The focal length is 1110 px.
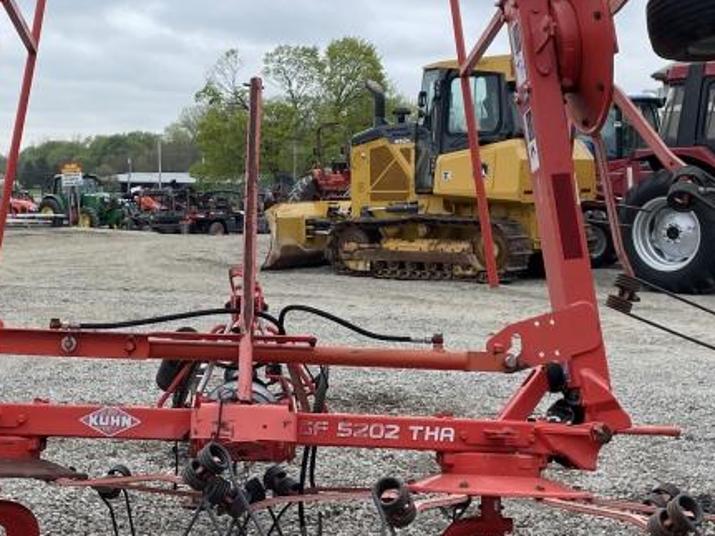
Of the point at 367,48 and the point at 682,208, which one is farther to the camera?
the point at 367,48

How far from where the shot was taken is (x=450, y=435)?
2.67 metres

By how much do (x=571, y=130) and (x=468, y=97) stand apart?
2.42ft

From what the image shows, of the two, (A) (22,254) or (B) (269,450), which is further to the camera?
(A) (22,254)

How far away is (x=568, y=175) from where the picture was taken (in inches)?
120

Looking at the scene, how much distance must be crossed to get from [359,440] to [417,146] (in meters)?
12.0

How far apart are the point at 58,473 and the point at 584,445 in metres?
1.25

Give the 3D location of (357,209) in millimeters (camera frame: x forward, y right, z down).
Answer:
(14880, -18, -778)

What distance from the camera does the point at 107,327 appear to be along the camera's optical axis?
10.9 feet

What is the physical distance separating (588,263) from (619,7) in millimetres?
692

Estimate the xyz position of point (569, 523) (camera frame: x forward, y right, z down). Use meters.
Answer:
(4.16, 0.76, 0.92)

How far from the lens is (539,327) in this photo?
9.80 feet

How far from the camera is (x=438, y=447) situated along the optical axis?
2662mm

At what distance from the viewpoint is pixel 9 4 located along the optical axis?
3.12m

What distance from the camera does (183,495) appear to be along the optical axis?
3288mm

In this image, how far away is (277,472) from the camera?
2882 millimetres

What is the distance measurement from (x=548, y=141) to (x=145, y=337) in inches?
47.1

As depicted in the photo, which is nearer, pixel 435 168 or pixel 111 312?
pixel 111 312

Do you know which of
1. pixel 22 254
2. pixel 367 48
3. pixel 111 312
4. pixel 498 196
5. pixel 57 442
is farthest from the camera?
pixel 367 48

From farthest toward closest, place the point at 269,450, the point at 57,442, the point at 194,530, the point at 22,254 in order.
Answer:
the point at 22,254
the point at 57,442
the point at 194,530
the point at 269,450

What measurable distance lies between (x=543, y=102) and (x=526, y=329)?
613 millimetres

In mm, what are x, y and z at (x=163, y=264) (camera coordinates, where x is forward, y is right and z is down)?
(16809, -2970, -52)

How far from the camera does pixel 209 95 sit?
121ft
